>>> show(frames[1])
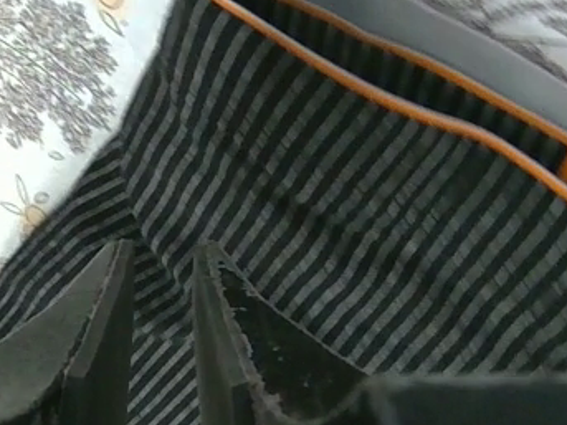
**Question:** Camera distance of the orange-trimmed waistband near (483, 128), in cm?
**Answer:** I'd say 17.3 cm.

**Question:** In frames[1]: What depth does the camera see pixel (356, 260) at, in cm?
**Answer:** It's 18.9 cm away.

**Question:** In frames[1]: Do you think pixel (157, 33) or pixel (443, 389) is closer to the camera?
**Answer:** pixel (443, 389)

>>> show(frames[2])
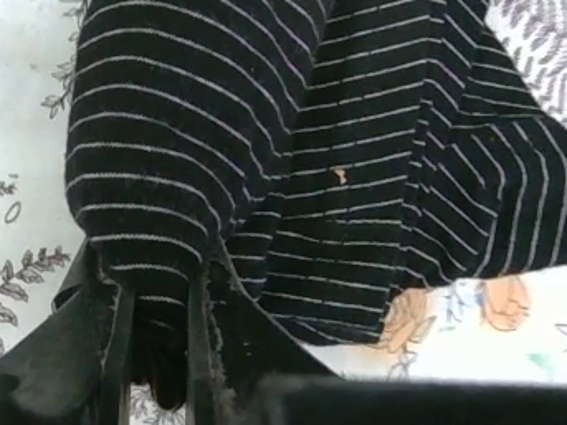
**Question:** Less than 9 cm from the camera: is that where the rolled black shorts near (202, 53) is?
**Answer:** no

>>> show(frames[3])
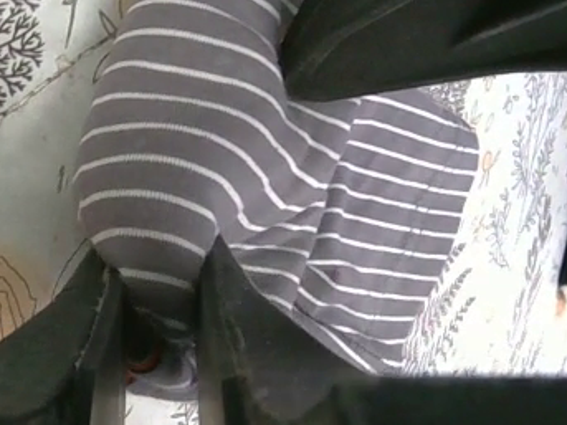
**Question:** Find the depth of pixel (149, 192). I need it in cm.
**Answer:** I'd say 12.5 cm.

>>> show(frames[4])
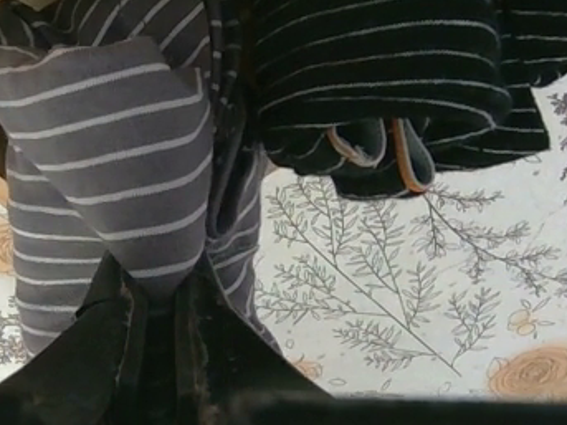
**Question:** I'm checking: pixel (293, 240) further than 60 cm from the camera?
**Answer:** no

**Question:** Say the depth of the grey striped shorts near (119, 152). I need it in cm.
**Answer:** That's 11.4 cm.

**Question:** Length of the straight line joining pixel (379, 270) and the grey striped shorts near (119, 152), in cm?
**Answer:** About 19.7 cm, straight-line.

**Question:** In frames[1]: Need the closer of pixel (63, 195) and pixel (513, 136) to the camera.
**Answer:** Looks like pixel (513, 136).

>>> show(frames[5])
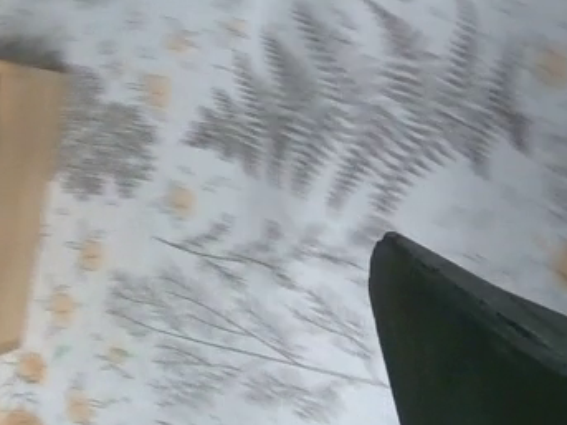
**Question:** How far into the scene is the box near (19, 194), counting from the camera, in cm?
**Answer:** 36.0 cm, roughly.

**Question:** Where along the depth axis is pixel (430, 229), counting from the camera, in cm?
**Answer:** Somewhere near 32.9 cm.

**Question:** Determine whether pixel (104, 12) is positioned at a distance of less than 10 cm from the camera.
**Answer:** no

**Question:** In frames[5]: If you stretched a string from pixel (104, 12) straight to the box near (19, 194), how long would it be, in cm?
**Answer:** ~10.8 cm

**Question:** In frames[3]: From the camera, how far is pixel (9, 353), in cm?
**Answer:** It's 8.3 cm away.

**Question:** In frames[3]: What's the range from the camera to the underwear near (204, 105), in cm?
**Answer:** Approximately 12.9 cm.

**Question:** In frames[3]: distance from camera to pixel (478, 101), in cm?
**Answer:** Depth: 29.8 cm.

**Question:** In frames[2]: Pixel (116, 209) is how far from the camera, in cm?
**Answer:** It's about 12.0 cm away.

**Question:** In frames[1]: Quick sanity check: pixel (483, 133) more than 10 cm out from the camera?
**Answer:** yes

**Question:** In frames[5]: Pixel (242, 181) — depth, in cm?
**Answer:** Its depth is about 35.4 cm.

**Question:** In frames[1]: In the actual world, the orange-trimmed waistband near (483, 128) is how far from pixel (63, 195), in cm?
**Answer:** Straight line: 13.8 cm.

